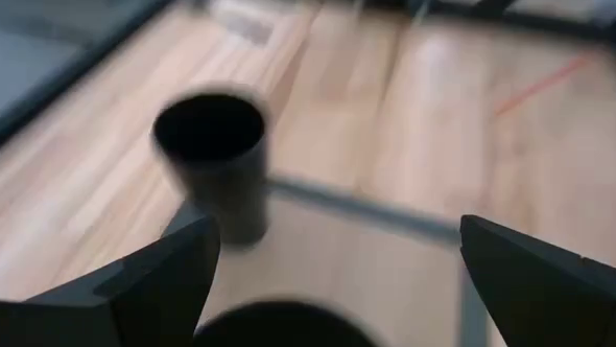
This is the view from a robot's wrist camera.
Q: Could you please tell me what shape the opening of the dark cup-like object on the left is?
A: Its opening is round.
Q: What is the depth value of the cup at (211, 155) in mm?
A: about 286 mm
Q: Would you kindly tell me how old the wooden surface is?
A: I'm sorry, but I can't tell the age of the wooden surface from this photo.
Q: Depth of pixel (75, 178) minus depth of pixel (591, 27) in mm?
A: about -189 mm
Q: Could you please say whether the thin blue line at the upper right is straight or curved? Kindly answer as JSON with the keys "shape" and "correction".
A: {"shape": "straight", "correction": "The thin line at the upper right is red, not blue."}
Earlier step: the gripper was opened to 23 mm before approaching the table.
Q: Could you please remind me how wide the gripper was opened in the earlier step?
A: 23 mm
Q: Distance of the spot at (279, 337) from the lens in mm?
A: about 227 mm
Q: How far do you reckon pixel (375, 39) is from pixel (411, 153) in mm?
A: about 247 mm
